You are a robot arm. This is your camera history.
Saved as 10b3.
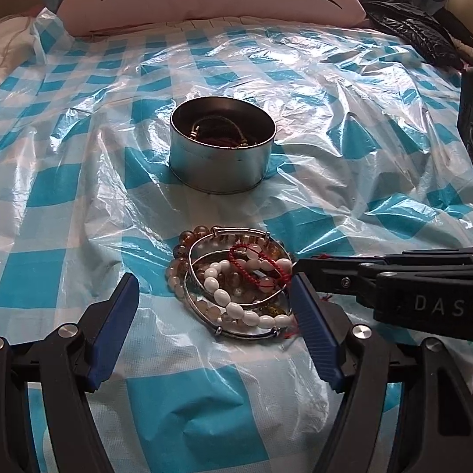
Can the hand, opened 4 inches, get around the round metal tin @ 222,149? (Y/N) Y.
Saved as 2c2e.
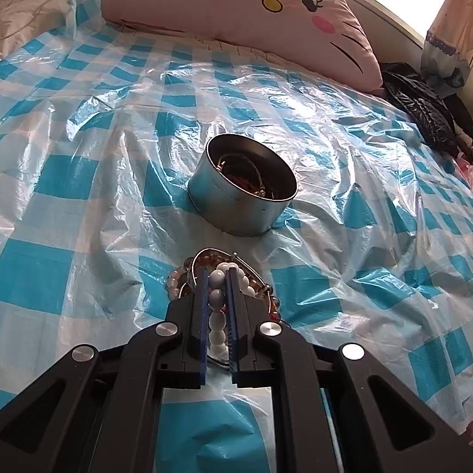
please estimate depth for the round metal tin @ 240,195 Approximately 8.7 inches.
